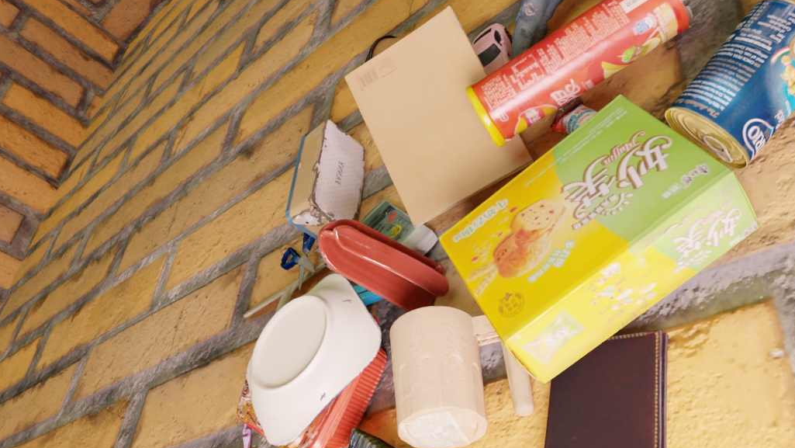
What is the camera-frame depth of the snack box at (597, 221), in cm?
59.3
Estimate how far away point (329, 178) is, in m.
0.967
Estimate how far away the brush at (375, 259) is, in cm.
74.3
